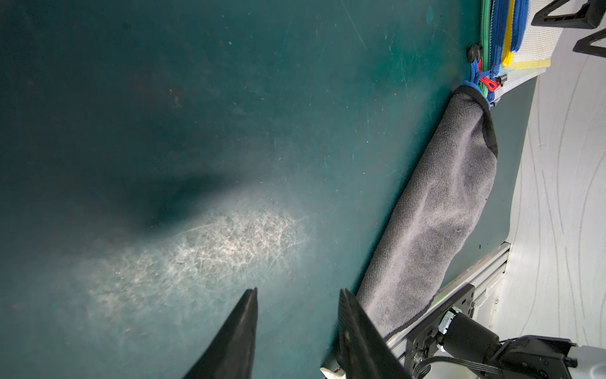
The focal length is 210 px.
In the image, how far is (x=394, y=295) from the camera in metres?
0.254

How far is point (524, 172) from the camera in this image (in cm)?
46.5

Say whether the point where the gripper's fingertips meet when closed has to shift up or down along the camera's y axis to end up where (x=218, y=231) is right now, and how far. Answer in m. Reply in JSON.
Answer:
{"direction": "up", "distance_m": 0.023}

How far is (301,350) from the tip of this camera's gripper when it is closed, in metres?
0.137

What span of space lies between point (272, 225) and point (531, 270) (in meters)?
0.660

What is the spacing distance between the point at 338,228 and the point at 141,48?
173 millimetres

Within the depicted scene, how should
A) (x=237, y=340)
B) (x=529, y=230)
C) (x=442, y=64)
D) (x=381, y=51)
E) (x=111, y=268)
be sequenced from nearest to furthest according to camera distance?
(x=237, y=340) < (x=111, y=268) < (x=381, y=51) < (x=442, y=64) < (x=529, y=230)

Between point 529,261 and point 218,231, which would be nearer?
point 218,231

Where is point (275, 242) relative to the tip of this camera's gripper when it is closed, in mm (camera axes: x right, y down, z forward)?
(-20, -11, 64)

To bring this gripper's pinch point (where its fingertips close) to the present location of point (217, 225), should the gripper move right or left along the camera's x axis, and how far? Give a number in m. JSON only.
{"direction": "left", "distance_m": 0.053}

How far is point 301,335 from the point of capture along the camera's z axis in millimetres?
193

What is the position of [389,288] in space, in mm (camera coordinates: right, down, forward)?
(100, 110, 241)

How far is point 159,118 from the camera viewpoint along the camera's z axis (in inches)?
4.27

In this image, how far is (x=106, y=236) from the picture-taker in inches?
4.17

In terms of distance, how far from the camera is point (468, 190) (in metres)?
0.254

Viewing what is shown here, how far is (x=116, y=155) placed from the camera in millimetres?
102

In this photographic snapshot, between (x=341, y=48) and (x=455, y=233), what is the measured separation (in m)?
0.243

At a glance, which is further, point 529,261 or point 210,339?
point 529,261

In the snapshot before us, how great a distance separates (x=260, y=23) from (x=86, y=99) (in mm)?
95

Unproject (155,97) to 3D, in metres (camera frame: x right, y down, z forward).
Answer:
(-0.073, -0.041, 0.106)

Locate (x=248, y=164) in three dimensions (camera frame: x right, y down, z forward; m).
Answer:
(-0.034, -0.013, 0.138)

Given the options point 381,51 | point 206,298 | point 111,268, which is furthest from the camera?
point 381,51

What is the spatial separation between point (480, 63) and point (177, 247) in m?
0.371

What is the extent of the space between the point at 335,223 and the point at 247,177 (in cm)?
9.1

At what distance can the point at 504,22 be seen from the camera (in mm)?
239

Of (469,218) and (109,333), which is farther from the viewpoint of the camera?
(469,218)

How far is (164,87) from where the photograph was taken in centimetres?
10.7
